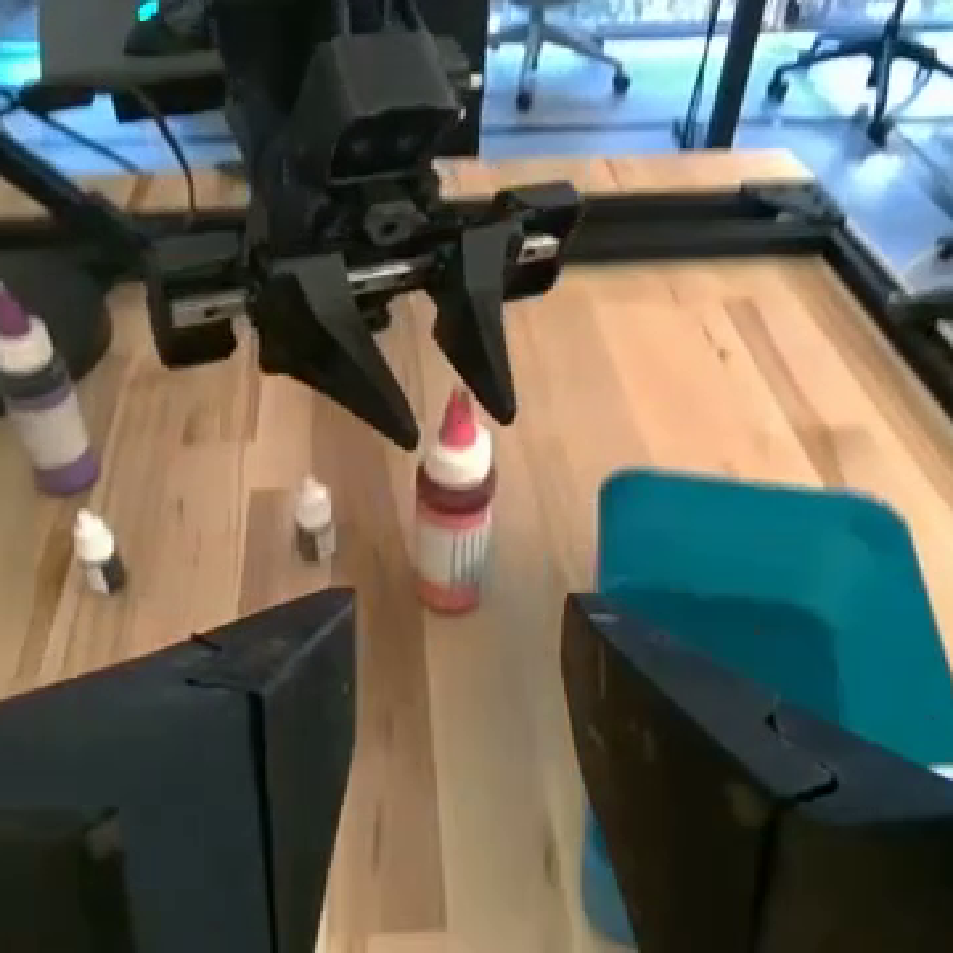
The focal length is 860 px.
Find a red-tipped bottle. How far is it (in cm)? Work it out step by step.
Position in the image: (459, 472)
Edge pixels: (416, 500), (490, 502)
Size in the image = sqrt((490 - 416)**2 + (502 - 500)**2) = 74 px
Real size ~ 3.1 cm
Distance from the camera = focal length * real size / size in the image = 860 * 3.1 / 74 = 36.0 cm
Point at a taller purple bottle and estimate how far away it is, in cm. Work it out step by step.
Position in the image: (35, 382)
Edge pixels: (3, 402), (67, 376)
Size in the image = sqrt((67 - 3)**2 + (402 - 376)**2) = 69 px
Real size ~ 3.4 cm
Distance from the camera = focal length * real size / size in the image = 860 * 3.4 / 69 = 42.4 cm
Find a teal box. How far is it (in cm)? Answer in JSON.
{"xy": [771, 570], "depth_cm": 38.9}
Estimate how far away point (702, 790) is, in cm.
6.9
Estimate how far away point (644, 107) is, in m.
2.922
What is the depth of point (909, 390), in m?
0.518
